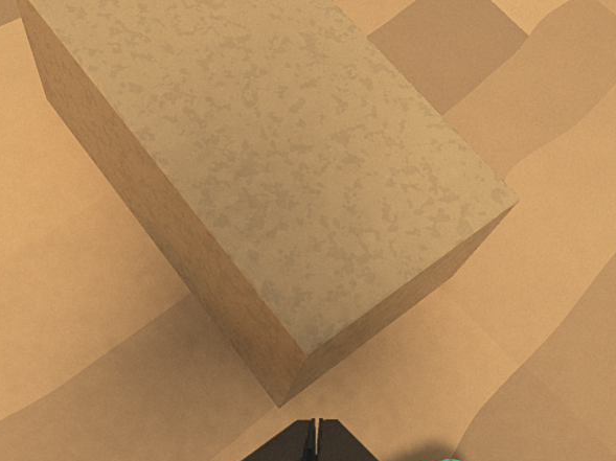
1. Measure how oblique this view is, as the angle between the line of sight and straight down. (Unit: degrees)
30
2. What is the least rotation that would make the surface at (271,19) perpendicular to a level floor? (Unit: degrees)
90
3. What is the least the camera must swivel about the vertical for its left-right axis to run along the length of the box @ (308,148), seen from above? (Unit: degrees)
52
